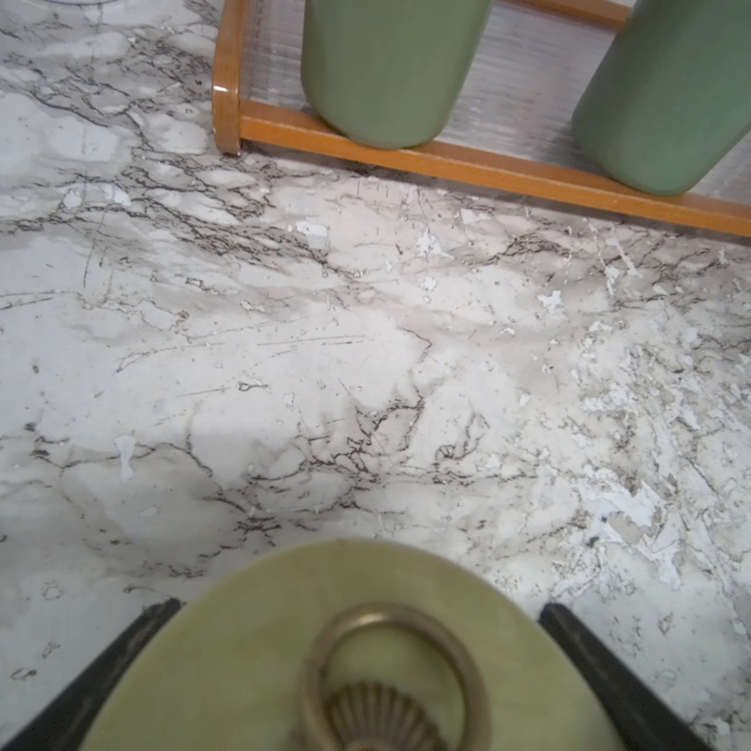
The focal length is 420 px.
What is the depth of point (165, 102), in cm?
21.3
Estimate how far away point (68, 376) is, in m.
0.154
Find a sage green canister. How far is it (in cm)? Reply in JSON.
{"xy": [385, 58], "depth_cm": 15.9}
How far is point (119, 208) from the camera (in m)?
0.185
